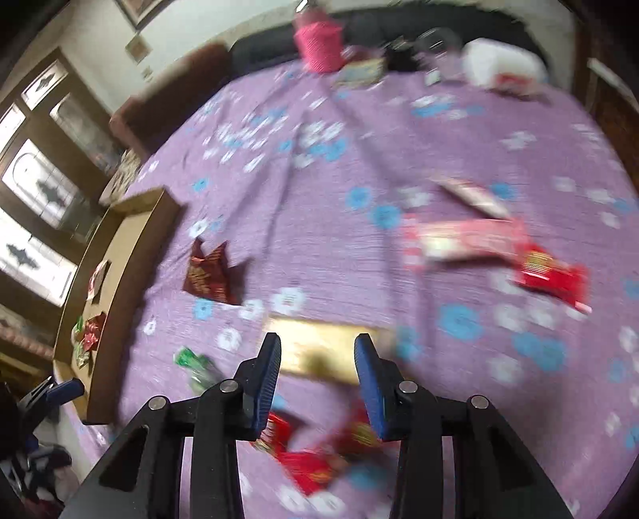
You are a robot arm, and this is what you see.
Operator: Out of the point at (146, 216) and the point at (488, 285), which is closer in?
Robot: The point at (488, 285)
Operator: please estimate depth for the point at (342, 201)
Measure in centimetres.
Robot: ~19.5 centimetres
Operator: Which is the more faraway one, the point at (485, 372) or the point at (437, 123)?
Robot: The point at (437, 123)
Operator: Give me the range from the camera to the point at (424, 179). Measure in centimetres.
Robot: ~18.3 centimetres
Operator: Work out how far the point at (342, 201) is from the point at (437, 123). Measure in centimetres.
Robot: ~15.6 centimetres
